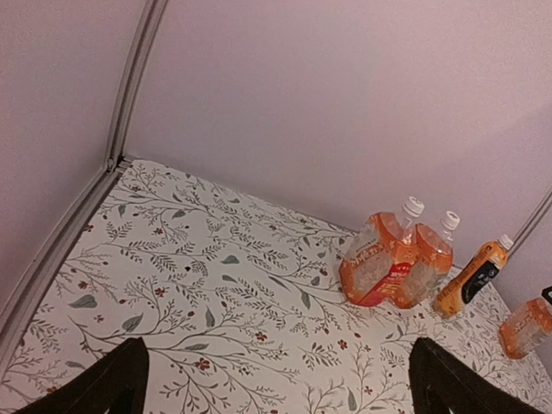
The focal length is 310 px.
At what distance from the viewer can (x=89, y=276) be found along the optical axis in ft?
1.070

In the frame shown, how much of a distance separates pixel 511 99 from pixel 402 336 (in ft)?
2.001

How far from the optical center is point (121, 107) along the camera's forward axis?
0.521 meters

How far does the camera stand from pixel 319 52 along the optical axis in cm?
52.0

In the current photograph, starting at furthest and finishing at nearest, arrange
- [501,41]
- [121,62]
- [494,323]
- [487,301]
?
[487,301], [494,323], [501,41], [121,62]

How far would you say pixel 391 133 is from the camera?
2.027 ft

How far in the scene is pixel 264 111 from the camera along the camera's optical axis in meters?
0.575

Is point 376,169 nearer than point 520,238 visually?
Yes

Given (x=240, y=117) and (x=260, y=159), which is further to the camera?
(x=260, y=159)

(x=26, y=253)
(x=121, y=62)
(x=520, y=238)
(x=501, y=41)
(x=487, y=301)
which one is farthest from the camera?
(x=520, y=238)

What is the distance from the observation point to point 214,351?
32.9 cm

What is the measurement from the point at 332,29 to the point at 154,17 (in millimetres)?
317

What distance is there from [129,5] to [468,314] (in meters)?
0.928

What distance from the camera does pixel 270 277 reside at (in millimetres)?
475

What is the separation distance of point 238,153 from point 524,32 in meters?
0.730

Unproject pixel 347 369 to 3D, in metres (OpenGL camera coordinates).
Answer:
(0.098, -0.223, -0.381)

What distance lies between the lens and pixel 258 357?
345mm

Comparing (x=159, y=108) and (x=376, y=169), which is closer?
(x=159, y=108)

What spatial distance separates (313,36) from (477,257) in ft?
1.734

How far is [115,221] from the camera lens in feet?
1.375

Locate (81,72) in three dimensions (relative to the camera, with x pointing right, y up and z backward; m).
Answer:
(-0.249, 0.171, -0.320)

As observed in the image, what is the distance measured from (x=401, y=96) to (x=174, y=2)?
18.63 inches

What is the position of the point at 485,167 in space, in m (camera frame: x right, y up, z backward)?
(0.545, 0.100, -0.681)
